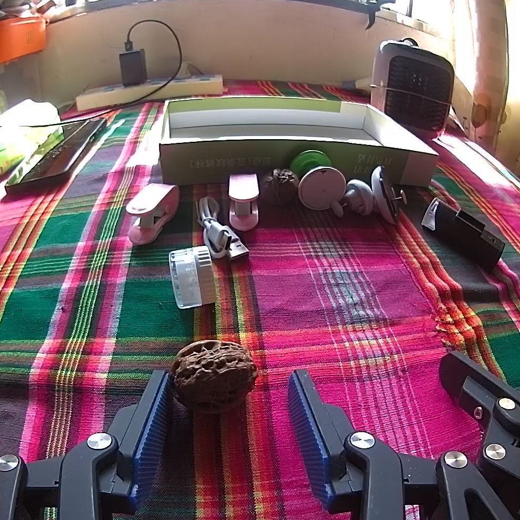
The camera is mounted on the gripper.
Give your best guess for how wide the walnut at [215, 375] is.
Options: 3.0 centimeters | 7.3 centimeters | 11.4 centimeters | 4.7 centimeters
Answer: 3.0 centimeters
